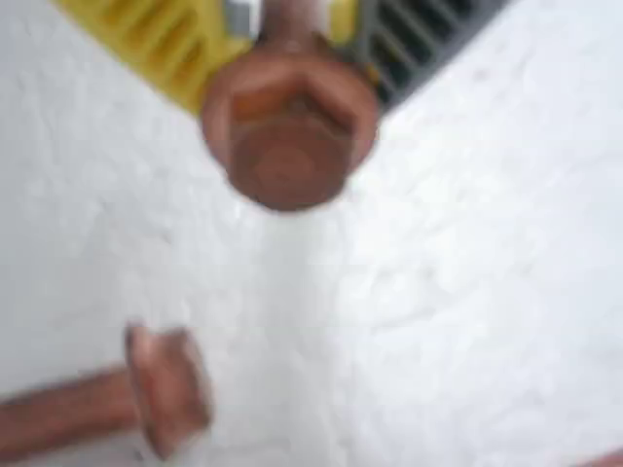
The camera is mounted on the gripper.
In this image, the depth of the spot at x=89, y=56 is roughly 14.1 centimetres.
